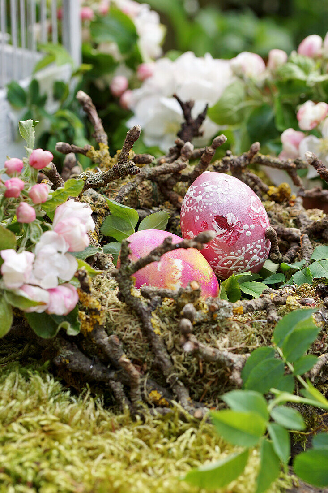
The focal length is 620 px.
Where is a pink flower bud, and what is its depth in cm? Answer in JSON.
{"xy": [248, 64], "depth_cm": 52.6}
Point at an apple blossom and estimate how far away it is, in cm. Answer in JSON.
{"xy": [74, 213], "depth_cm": 27.8}
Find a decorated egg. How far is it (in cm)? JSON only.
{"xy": [227, 223], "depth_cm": 33.1}
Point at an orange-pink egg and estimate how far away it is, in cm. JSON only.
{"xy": [171, 264], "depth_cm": 31.1}
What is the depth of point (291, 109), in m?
0.511
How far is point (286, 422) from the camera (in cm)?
24.2
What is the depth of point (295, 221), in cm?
39.9
